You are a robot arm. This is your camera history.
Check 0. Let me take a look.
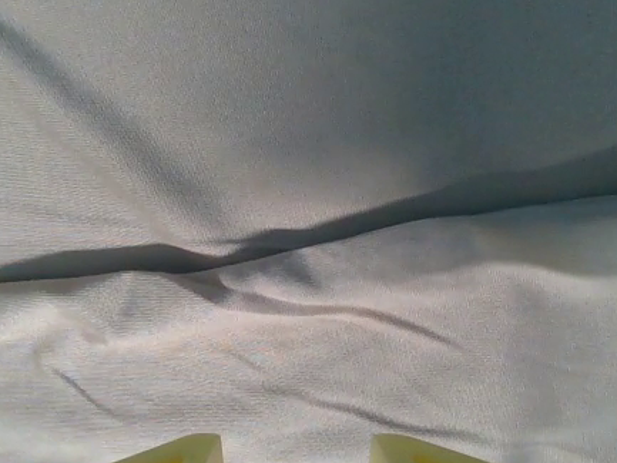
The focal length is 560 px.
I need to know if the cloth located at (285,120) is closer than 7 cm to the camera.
No.
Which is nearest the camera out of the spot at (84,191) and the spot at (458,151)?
The spot at (458,151) is the nearer one.
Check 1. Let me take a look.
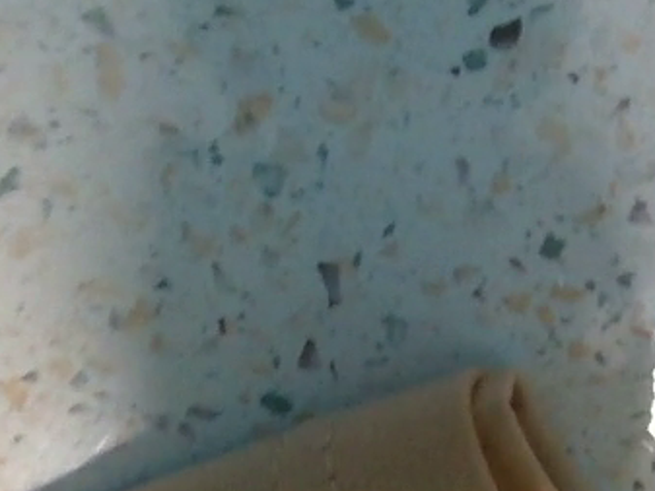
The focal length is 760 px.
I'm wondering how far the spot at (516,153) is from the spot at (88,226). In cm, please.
Looks like 4.1 cm.
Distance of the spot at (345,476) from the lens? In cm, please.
7.7 cm or so.
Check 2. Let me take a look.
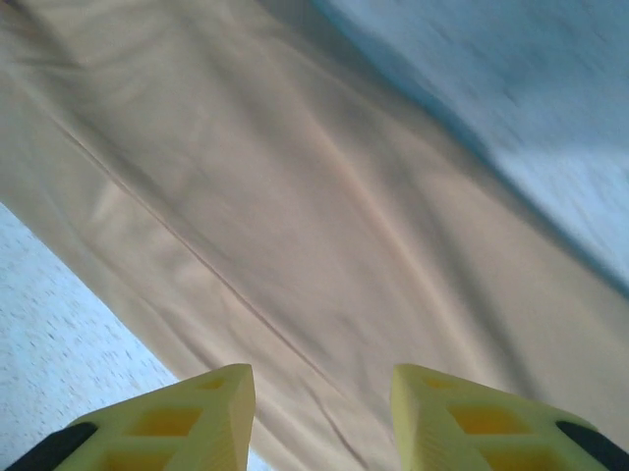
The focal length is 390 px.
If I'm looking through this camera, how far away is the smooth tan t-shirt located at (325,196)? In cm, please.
Somewhere near 16.3 cm.
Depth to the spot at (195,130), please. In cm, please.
The depth is 17.5 cm.
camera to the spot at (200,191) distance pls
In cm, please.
I'd say 18.5 cm.
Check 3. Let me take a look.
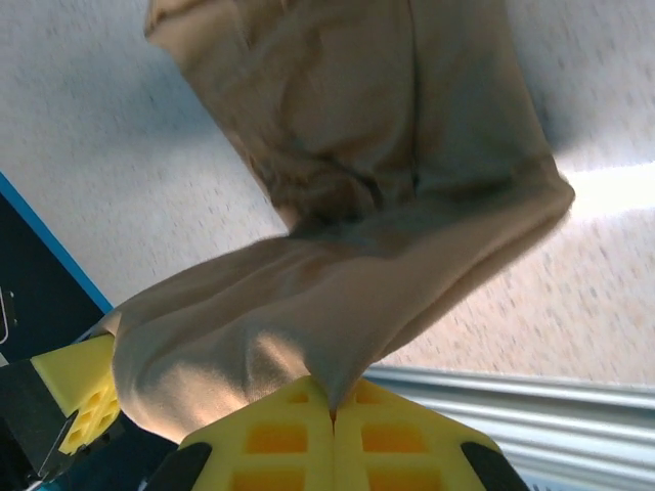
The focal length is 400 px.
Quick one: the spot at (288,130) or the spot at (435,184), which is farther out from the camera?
Looks like the spot at (288,130).
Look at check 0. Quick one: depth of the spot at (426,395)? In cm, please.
Roughly 14.1 cm.
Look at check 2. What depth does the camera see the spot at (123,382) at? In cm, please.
Around 26.0 cm.
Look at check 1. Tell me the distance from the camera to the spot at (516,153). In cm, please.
That's 7.0 cm.
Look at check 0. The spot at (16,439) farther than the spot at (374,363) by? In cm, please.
Depth difference is 3.5 cm.
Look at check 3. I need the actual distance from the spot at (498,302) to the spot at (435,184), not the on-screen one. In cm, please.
10.9 cm
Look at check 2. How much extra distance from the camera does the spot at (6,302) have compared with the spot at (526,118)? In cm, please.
It's 15.2 cm farther away.
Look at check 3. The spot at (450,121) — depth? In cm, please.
The depth is 20.0 cm.
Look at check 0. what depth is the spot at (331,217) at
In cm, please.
About 13.0 cm from the camera.
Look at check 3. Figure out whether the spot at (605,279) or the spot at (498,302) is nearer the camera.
Should be the spot at (605,279).
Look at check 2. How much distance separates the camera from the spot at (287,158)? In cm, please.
It's roughly 16.3 cm from the lens.
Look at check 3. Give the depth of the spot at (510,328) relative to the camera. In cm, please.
28.1 cm or so.
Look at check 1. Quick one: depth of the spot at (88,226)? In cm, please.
7.5 cm, roughly.
